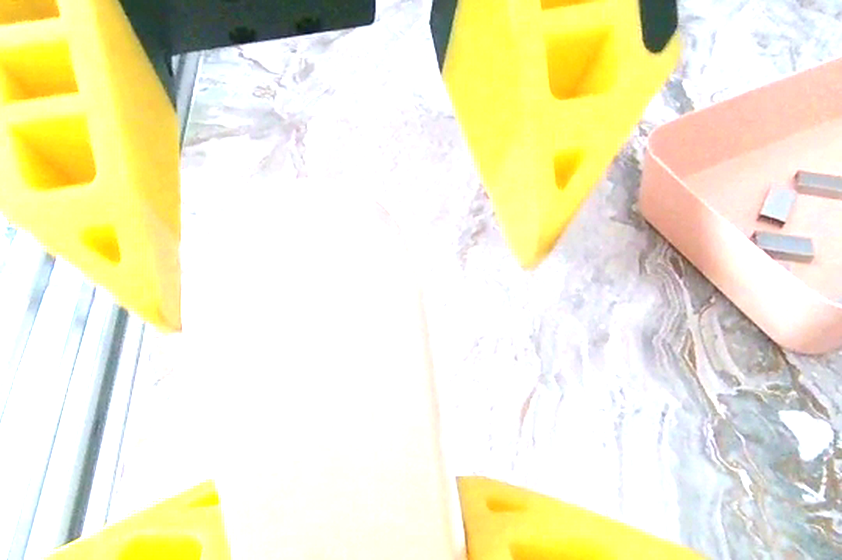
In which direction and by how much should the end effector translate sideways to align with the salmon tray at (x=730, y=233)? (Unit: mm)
Right by 163 millimetres.
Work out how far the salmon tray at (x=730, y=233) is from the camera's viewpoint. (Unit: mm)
About 265 millimetres.
